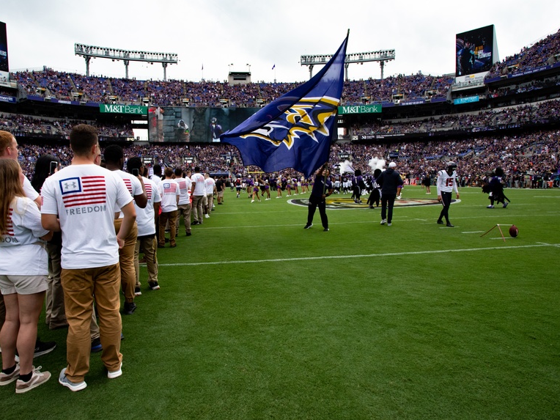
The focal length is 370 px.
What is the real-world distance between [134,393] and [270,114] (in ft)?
26.8

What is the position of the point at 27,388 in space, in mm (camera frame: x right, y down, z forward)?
(-2061, 1457, 2874)

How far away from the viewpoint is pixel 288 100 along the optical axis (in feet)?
32.6

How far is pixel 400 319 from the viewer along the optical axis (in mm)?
4250

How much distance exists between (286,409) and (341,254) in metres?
5.15

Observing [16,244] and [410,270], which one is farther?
[410,270]

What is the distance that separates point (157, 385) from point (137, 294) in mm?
2581

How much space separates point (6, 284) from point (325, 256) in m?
5.57

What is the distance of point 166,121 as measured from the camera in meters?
57.6

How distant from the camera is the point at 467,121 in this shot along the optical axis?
197ft

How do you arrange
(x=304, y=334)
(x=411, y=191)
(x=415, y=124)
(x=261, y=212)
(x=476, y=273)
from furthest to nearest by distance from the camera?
(x=415, y=124) > (x=411, y=191) > (x=261, y=212) > (x=476, y=273) > (x=304, y=334)

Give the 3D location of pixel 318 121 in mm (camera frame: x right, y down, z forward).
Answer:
(1013, -2389, 9962)

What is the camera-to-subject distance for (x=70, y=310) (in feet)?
9.23

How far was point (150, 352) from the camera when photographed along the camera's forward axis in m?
3.48

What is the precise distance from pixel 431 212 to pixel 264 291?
12.0 m

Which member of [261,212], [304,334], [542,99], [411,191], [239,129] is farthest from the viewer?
[542,99]

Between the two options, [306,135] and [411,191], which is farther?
[411,191]

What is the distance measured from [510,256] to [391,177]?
15.0 ft

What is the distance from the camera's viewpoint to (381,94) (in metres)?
68.8

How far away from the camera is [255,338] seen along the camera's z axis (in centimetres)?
377

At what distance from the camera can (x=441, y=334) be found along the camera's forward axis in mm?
3871

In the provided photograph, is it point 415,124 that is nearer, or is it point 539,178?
point 539,178

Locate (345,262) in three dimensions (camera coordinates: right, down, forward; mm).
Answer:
(1213, 973, 6981)
